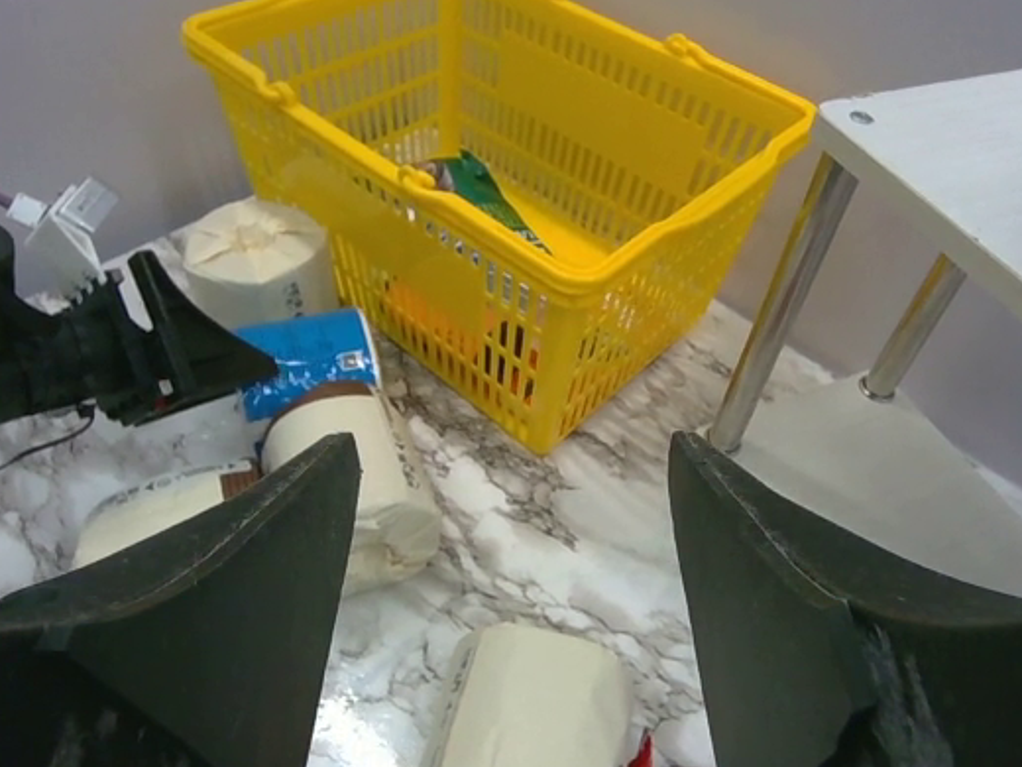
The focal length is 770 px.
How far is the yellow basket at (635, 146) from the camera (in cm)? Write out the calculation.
Real span ≈ 35.0 cm
Opposite edges: (343, 294), (575, 4)
Span in the image = √((575 − 343)² + (294 − 4)²) = 371 px
Distance from the camera = focal length × real span ÷ span in the image = 770 × 35.0 ÷ 371 = 72.6 cm
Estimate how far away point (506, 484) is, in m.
0.637
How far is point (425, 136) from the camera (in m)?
0.898
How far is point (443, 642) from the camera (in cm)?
54.3
